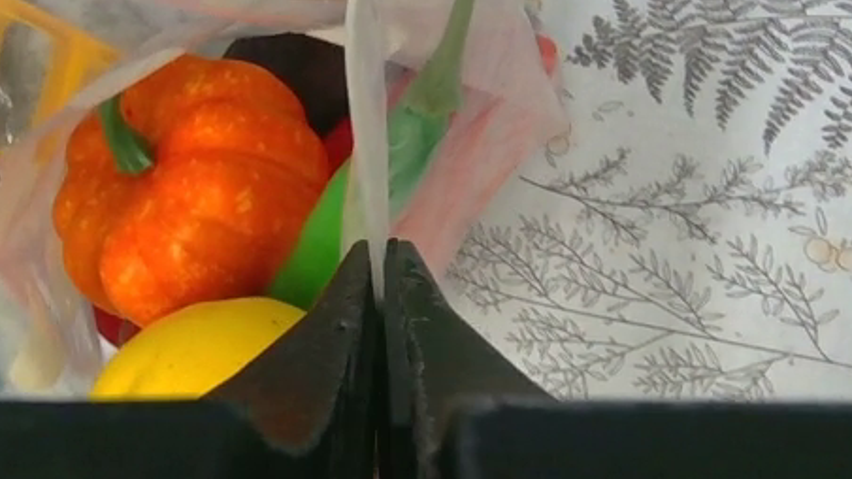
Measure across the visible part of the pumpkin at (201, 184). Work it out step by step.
True span: about 7.7 cm
Endpoints: (62, 258), (310, 127)
Apparent span = sqrt((310 - 62)^2 + (258 - 127)^2) = 280 px
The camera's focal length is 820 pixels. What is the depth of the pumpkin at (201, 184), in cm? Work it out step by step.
Depth = focal length * true span / apparent span = 820 * 7.7 / 280 = 22.6 cm
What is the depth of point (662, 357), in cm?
30.6
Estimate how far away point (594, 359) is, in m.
0.313
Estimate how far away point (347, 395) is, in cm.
8.2
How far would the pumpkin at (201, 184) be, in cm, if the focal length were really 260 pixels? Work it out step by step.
Depth = focal length * true span / apparent span = 260 * 7.7 / 280 = 7.2 cm
